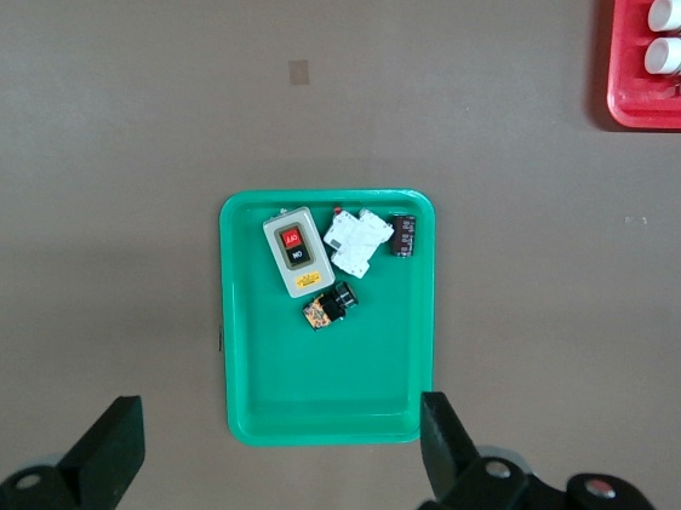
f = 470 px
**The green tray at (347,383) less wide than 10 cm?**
No

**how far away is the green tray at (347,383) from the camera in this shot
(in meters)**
Maybe 0.63 m.

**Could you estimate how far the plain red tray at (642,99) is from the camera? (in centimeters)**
Estimated at 59 cm.

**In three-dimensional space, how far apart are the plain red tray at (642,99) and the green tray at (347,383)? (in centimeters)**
It comes to 52 cm.

